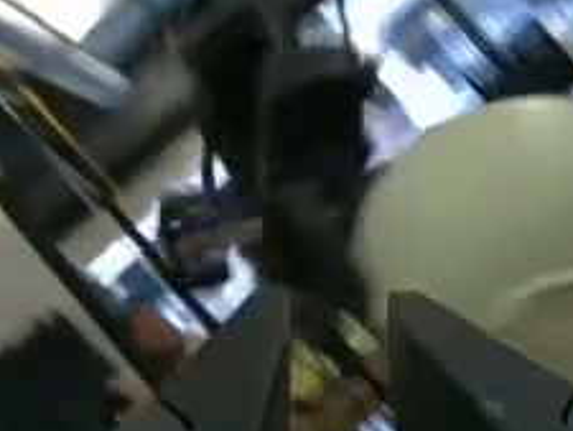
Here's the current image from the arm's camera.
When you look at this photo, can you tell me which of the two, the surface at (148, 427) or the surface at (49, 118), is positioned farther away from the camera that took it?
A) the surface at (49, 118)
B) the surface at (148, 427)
A
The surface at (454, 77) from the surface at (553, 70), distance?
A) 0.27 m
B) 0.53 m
B
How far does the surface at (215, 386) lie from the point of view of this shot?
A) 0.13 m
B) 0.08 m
B
